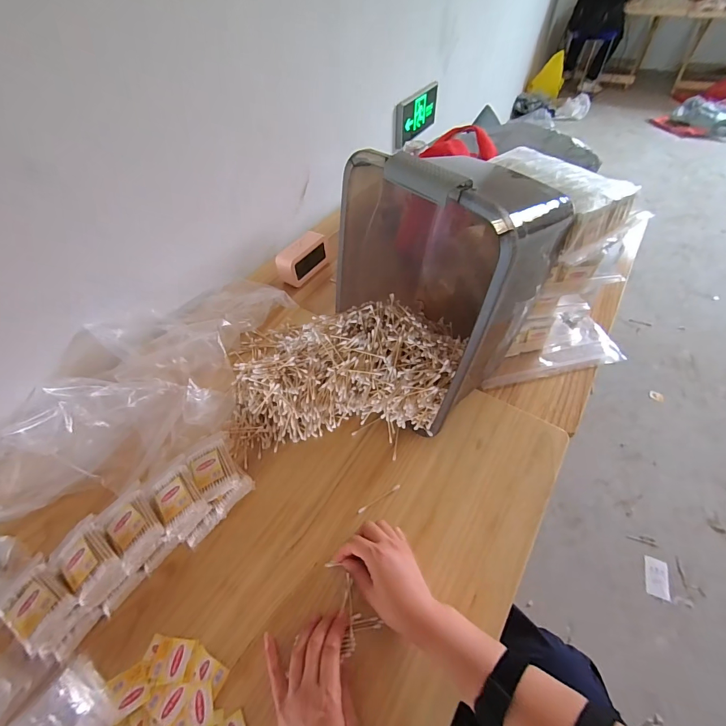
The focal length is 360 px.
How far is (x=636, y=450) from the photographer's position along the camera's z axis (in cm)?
110.9

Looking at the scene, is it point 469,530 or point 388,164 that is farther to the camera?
point 469,530

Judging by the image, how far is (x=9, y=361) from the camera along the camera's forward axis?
1.969ft

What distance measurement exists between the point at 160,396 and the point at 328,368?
0.294 meters

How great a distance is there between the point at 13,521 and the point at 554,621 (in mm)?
1078

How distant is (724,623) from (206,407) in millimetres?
1244

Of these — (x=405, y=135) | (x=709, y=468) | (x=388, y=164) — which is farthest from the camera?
(x=405, y=135)

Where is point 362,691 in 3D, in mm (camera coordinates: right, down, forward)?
(-1, 370, 404)

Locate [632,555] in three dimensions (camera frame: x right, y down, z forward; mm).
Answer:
(698, 497, 929)

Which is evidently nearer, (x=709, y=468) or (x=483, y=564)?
(x=483, y=564)

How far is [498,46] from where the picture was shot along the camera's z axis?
2036 millimetres

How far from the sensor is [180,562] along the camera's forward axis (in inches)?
19.28

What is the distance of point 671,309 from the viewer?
1.559m

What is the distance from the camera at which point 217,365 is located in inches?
26.14

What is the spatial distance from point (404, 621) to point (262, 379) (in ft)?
1.260

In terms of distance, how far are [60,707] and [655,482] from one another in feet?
4.405

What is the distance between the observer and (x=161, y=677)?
416 mm

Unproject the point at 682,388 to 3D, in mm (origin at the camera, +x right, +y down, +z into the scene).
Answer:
(1123, 89, 1266)

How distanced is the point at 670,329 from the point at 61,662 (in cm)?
200.6

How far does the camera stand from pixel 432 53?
1.467 meters

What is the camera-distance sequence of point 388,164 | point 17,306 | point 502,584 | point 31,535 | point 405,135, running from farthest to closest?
point 405,135
point 17,306
point 31,535
point 502,584
point 388,164

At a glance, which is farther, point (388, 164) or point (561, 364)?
point (561, 364)

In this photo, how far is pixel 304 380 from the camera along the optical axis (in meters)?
0.558
